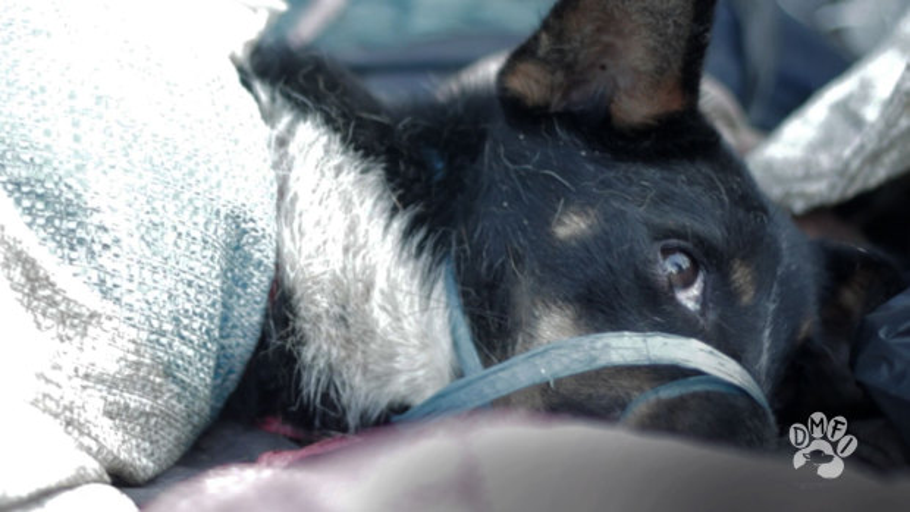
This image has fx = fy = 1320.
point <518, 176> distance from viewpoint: 54.7 cm
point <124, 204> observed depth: 44.4 cm
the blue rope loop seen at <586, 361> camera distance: 48.6 cm
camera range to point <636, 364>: 49.0 cm
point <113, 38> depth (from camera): 46.7 cm
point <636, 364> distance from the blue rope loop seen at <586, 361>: 1.9 cm
